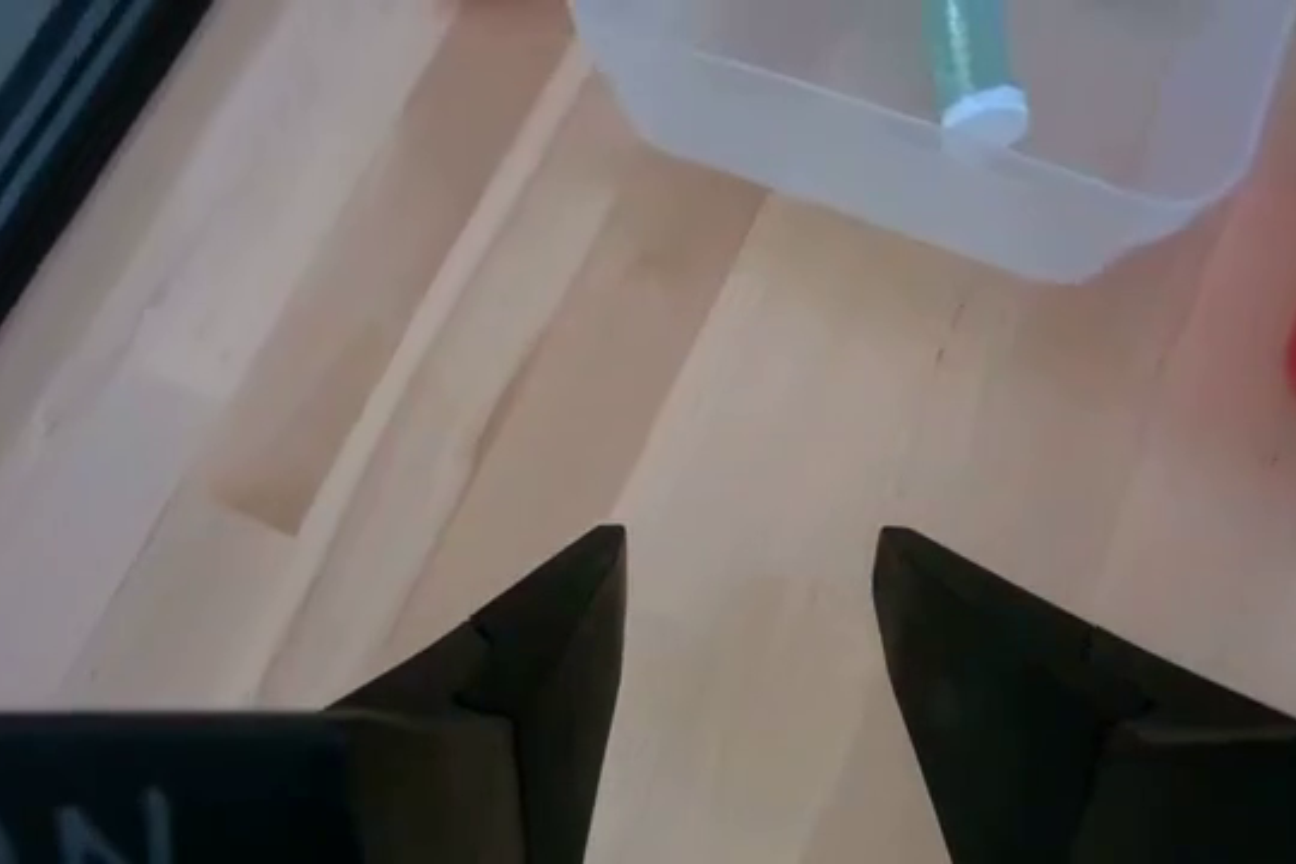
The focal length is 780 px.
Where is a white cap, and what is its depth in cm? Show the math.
Pixel: (990, 116)
Edge pixels: (944, 115), (1028, 115)
Apparent size = 1028 - 944 = 84 px
Real size ≈ 2.5 cm
Depth = focal length × real size / apparent size = 780 × 2.5 / 84 = 23.2 cm
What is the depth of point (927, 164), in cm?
21.2
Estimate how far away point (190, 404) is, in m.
0.265
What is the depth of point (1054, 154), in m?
0.262
